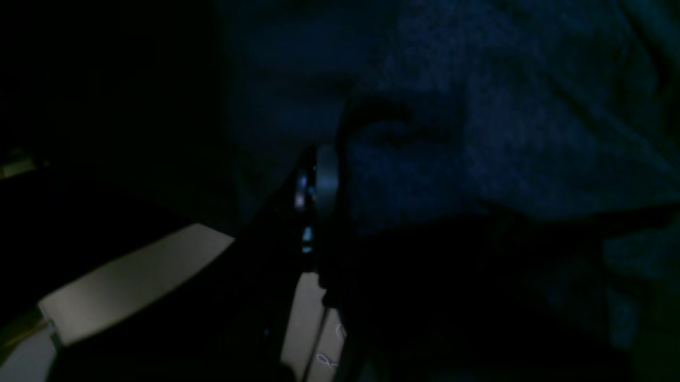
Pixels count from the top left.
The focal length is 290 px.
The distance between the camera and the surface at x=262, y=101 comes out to 171 millimetres.
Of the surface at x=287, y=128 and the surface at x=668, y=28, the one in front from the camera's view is the surface at x=668, y=28.
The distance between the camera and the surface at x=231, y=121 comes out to 184 millimetres.
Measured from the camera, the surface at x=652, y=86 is 106 millimetres away.
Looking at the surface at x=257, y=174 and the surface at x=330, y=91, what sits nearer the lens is the surface at x=330, y=91.
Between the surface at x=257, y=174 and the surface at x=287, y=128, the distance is 40 millimetres.
